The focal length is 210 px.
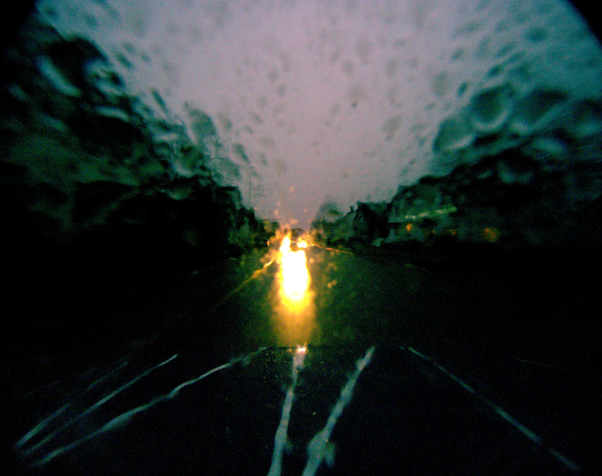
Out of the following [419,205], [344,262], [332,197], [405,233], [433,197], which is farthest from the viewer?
[332,197]

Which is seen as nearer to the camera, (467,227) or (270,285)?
(270,285)

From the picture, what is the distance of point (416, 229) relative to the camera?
26790 millimetres

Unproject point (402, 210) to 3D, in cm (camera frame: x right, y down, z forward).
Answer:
(1417, -424, 2978)

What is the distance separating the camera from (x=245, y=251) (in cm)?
2015

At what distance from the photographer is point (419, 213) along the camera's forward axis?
26.1 m

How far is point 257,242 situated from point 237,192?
11.1m

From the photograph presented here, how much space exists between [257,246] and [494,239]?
970 inches

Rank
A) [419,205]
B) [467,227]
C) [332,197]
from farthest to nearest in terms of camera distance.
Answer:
[332,197]
[419,205]
[467,227]

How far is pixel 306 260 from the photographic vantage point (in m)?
13.7

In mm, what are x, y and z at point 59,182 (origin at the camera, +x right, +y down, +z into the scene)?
(-8448, -2007, 7345)

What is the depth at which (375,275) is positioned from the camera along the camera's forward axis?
26.9 ft

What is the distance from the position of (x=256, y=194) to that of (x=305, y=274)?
13478 millimetres

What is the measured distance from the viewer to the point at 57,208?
7279 mm

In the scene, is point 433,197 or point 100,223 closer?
point 100,223

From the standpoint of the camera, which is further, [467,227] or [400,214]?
[400,214]

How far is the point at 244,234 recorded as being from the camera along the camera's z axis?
1525 inches

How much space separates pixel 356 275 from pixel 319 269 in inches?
90.1

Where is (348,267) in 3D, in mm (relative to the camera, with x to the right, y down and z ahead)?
(2234, 1326, 10240)

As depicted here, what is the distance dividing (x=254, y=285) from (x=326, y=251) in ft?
47.1

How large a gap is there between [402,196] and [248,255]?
75.3 feet

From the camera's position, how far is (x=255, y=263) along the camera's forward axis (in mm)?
13659

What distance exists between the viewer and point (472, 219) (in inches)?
747
